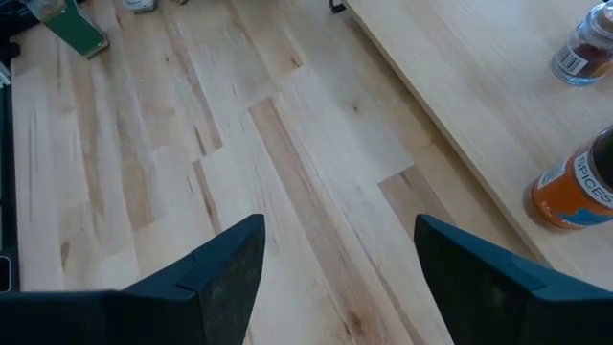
Operator: How far laterally do the gripper fingers have to travel to be aligned with the orange-labelled spice jar?
Robot: right 147 millimetres
